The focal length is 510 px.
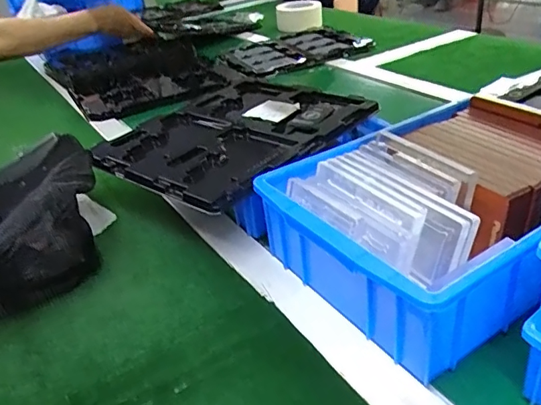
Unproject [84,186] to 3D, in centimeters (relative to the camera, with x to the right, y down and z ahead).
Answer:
(-17.3, -1.5, 47.0)

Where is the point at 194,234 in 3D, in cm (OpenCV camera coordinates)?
(-8.0, 3.4, 53.0)

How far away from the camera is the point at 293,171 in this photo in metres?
0.45

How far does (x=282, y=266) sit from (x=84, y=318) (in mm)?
177

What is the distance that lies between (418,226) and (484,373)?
13.4cm

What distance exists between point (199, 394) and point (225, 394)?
0.02 m

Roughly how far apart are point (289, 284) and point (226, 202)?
0.09 metres

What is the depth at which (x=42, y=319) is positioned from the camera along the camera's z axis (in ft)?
1.42

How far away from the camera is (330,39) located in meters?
1.13

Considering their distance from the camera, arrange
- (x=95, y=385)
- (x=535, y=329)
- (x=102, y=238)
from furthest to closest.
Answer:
(x=102, y=238), (x=95, y=385), (x=535, y=329)

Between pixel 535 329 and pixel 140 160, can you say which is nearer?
pixel 535 329

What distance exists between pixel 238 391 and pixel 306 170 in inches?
7.89

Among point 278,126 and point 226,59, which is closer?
point 278,126

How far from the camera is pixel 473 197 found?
41.1 centimetres

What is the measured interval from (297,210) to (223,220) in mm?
150

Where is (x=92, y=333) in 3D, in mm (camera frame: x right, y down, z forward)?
(-142, 104, 404)

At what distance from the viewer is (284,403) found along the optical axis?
1.086ft

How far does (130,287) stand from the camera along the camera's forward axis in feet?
1.48

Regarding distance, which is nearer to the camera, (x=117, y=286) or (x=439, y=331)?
(x=439, y=331)

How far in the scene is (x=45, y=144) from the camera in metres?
0.59

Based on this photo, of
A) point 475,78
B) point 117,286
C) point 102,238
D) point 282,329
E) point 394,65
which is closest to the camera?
point 282,329

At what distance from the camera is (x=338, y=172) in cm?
43.7

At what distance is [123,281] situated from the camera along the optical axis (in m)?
0.46
